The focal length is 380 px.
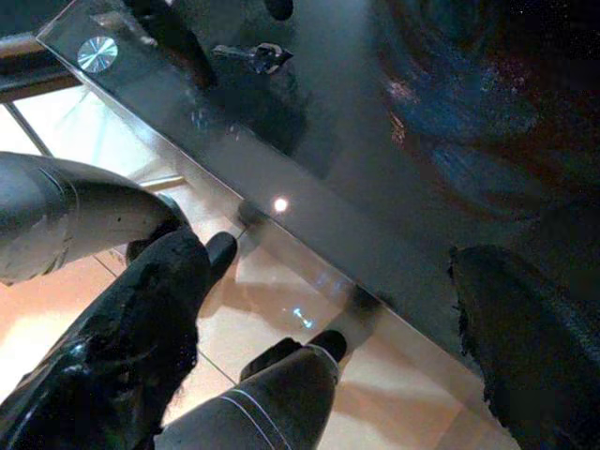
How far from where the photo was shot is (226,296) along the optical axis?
0.738 metres

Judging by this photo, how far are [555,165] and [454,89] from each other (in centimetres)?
7.1

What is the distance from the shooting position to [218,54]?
0.251 meters

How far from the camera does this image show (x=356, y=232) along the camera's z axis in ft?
0.683

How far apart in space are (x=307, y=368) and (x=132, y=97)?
0.253 meters

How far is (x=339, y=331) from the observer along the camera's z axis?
696mm

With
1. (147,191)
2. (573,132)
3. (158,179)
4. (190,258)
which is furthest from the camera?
(158,179)

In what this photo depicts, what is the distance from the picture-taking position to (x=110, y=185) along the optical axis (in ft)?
1.169

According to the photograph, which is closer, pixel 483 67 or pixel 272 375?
pixel 483 67

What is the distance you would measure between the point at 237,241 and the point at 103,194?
433mm

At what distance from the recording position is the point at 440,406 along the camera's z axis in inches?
25.57

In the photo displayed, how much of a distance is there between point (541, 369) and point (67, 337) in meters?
0.082

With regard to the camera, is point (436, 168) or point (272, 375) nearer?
point (436, 168)

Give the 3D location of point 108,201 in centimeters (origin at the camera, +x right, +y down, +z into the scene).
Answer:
(-17.4, -1.8, 34.3)

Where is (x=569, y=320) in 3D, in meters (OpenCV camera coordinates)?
(0.048, 0.017, 0.065)

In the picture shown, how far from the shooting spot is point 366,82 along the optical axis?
23.3 centimetres

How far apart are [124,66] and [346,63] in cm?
15.4

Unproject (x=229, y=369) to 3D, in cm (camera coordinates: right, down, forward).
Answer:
(-12.9, 27.6, 69.5)

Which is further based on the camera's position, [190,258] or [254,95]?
[254,95]

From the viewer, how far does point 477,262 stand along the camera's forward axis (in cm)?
8.8

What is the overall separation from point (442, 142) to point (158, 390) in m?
0.199

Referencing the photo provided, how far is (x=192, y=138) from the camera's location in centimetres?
23.8

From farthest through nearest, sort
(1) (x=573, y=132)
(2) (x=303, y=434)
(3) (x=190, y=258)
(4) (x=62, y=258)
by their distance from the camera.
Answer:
1. (4) (x=62, y=258)
2. (2) (x=303, y=434)
3. (1) (x=573, y=132)
4. (3) (x=190, y=258)
